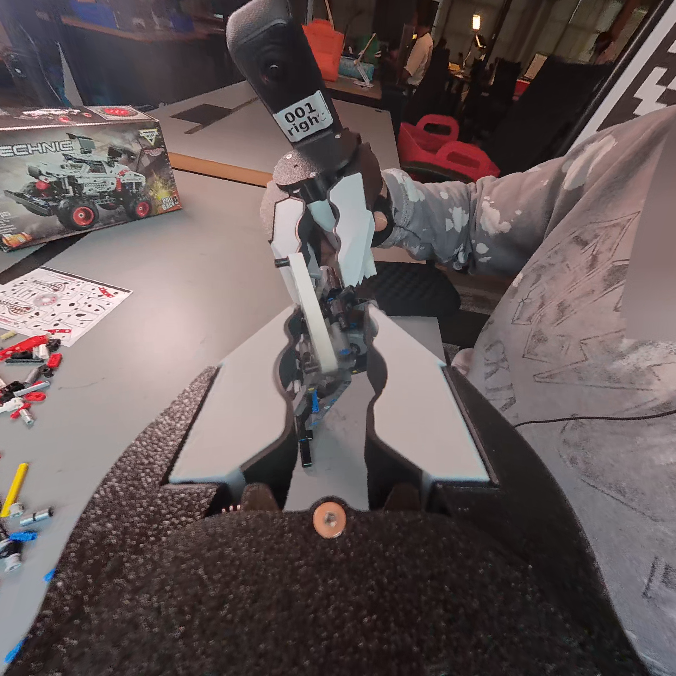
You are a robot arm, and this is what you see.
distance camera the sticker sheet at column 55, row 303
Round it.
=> I'd estimate 36 cm.
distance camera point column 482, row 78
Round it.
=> I'd estimate 367 cm.
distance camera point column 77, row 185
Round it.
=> I'd estimate 42 cm.
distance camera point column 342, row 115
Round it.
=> I'd estimate 124 cm.
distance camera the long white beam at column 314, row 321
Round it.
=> I'd estimate 14 cm.
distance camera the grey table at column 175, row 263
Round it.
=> I'd estimate 45 cm.
